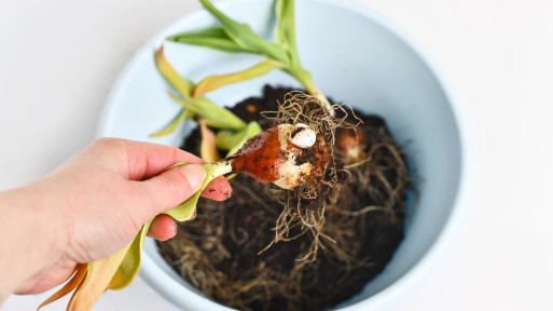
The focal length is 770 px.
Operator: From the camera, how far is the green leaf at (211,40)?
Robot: 0.528 meters.
